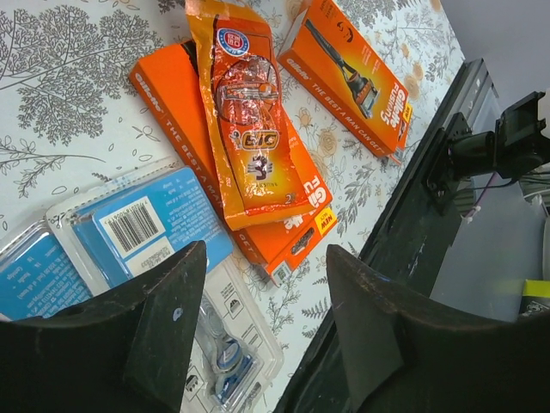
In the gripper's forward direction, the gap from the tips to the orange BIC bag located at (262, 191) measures 85 mm.
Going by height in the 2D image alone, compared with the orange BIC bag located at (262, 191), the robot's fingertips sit lower.
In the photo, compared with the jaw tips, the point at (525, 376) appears lower.
